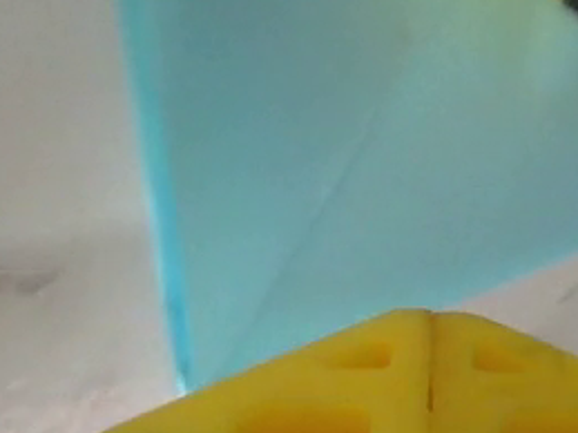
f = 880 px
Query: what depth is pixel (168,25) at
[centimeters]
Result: About 12.4 cm.
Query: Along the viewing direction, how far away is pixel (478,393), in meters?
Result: The camera is 0.073 m from pixel (478,393).
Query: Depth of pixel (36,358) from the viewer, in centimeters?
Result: Roughly 13.0 cm from the viewpoint.
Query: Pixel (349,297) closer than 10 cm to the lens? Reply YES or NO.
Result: NO
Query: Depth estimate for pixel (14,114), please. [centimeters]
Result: 11.9 cm from the camera.
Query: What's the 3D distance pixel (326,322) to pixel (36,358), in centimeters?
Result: I get 4.5 cm.
